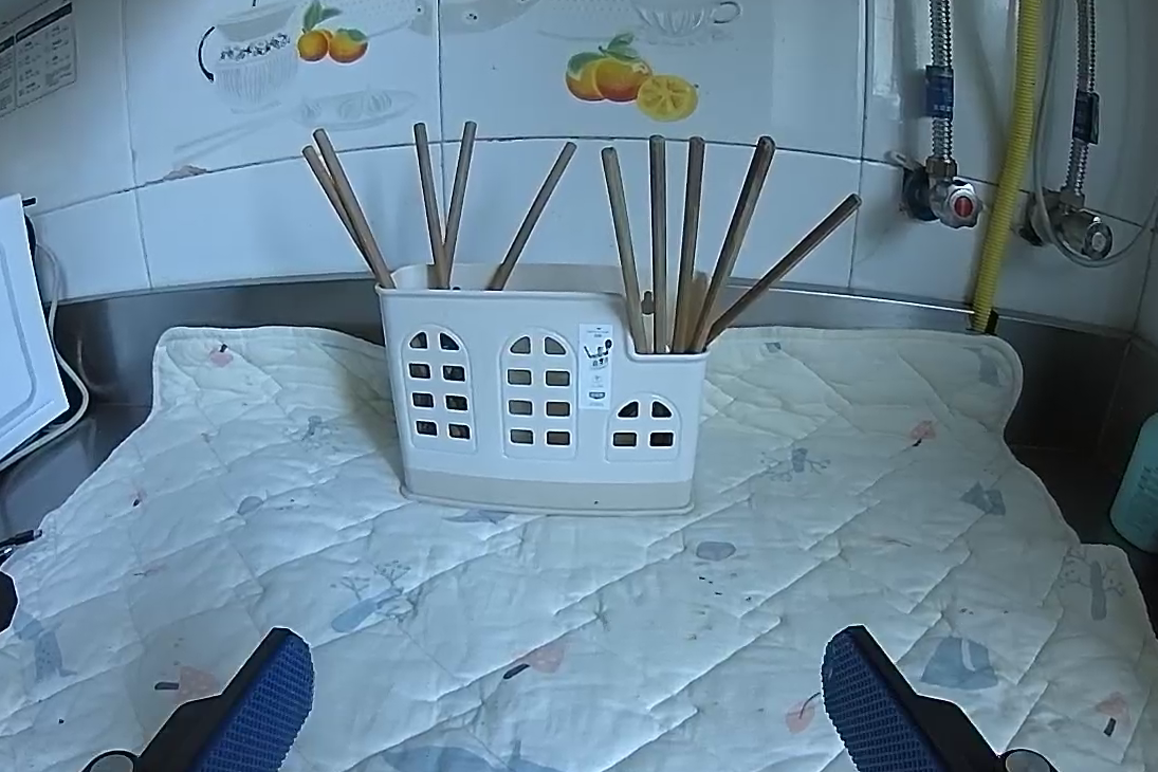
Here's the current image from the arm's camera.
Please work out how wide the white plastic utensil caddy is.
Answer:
0.187 m.
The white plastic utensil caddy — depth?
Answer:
0.379 m.
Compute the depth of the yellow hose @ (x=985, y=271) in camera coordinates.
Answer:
0.444 m.
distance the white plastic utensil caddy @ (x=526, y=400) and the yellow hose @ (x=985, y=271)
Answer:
0.397 m.
